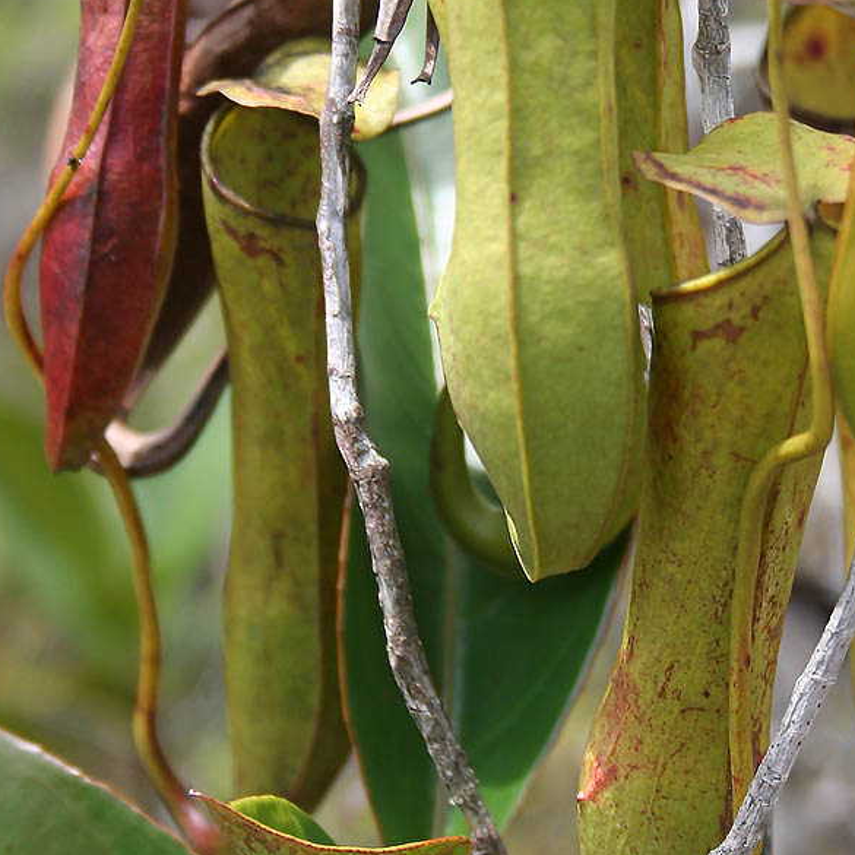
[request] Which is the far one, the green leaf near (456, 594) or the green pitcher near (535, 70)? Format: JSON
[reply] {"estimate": "green leaf"}
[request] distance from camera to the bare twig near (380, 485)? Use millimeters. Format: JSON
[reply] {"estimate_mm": 301}
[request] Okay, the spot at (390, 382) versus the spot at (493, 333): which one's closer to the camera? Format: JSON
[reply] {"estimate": "spot at (493, 333)"}
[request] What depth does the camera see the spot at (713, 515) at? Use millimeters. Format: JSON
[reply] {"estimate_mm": 291}
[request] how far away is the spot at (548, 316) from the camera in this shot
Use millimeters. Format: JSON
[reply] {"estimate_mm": 268}
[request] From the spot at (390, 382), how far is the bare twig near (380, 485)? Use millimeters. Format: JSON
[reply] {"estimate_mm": 98}
